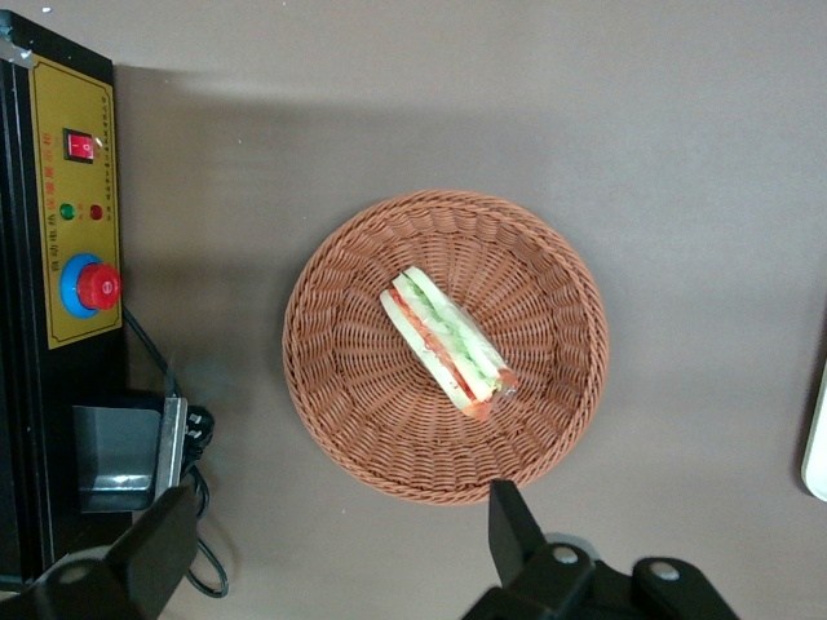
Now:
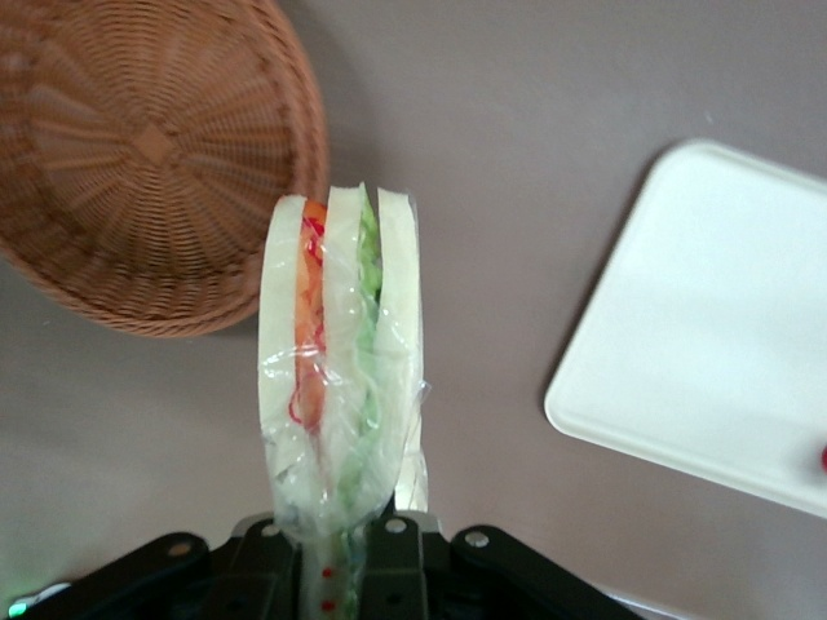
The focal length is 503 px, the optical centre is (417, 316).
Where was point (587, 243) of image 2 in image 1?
[805, 333]
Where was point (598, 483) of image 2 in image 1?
out of view
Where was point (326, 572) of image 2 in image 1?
moved
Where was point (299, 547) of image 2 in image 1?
on the gripper
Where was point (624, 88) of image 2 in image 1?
[807, 209]
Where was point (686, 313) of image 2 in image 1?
out of view
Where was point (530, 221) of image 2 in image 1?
[751, 327]
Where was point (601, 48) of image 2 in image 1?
[780, 186]
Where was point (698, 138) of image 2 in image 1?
out of view
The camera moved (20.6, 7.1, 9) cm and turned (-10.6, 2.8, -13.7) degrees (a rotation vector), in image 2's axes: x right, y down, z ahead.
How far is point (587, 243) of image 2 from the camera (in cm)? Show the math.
Same point in image 1: (805, 333)
Lens distortion: small
Without the rotation = (805, 333) rotated by (10.6, -2.8, 13.7) degrees = (762, 327)
Disparity in x = 762 - 587 = 175 px
Pixels from centre = 762 - 417 = 345 px
Depth = (focal length · move right - pixels from centre · move ahead) / disparity = (503 · 20.6 - 345 · 9) / 175 = (10361.8 - 3105) / 175 = 7256.8 / 175 = 41.5 cm
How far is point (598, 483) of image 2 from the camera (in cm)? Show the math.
Same point in image 1: out of view, so can't triangulate
Depth by eye ≈ 48.8 cm
